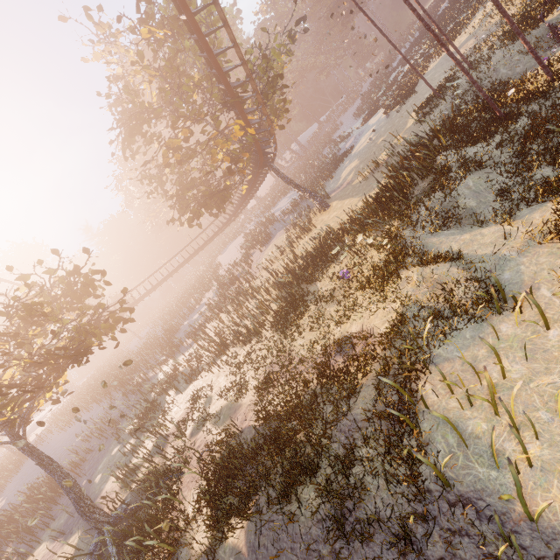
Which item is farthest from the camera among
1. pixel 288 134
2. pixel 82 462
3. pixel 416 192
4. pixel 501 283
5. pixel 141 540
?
pixel 288 134

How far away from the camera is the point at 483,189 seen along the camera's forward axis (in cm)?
1111

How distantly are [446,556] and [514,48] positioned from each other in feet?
75.3

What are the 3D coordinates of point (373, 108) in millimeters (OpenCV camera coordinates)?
(12283, -22547, 36906)

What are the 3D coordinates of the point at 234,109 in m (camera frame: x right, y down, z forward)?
(-2.89, -10.91, 17.95)

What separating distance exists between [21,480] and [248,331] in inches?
1083

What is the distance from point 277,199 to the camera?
48531 millimetres

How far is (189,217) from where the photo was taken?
22.1 metres

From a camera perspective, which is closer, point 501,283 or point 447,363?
point 447,363

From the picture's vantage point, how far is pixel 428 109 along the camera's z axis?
66.1 feet

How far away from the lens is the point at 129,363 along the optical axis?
492 inches

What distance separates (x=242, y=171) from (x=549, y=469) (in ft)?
63.0

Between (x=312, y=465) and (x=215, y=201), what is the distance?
19668 mm

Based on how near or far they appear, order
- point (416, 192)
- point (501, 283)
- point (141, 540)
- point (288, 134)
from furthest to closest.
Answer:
1. point (288, 134)
2. point (416, 192)
3. point (141, 540)
4. point (501, 283)

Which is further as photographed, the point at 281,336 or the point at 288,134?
the point at 288,134

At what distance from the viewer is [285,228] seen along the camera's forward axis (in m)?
28.5

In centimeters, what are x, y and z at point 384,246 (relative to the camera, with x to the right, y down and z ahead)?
(500, -161, 1339)

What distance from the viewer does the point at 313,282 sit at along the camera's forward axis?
16.4 meters

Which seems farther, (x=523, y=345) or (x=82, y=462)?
(x=82, y=462)

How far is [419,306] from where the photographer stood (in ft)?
29.7

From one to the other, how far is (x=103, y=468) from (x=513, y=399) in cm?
2107

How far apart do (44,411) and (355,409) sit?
85.1 metres

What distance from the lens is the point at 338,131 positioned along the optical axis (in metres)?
56.5
